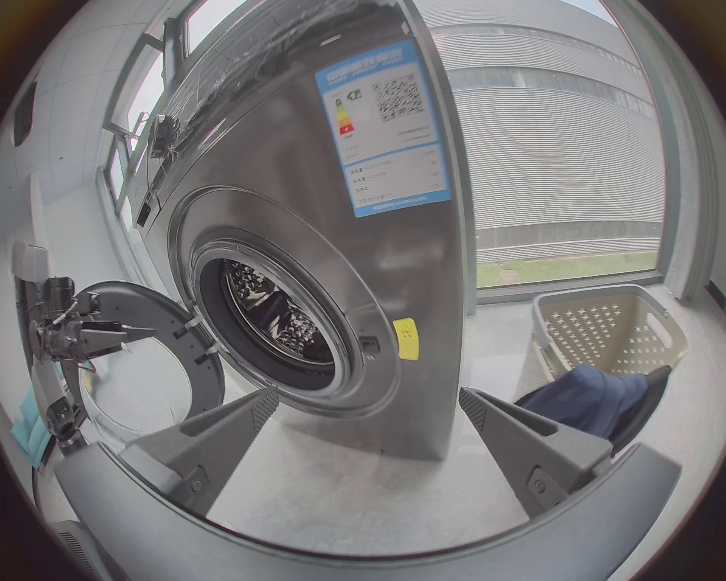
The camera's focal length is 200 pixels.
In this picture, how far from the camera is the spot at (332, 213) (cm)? 14.3 cm
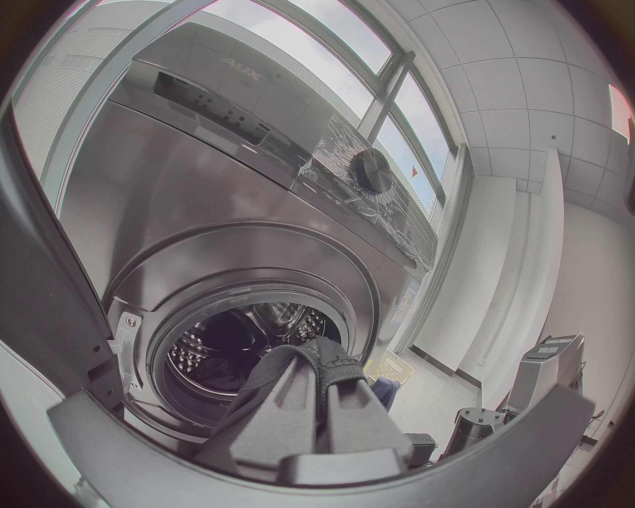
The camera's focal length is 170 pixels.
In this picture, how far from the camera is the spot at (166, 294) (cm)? 13.3 cm
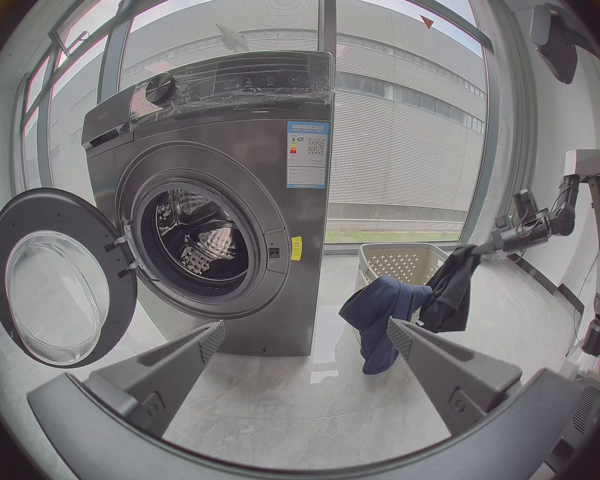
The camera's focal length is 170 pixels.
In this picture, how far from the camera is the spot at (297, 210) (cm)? 31.2 cm
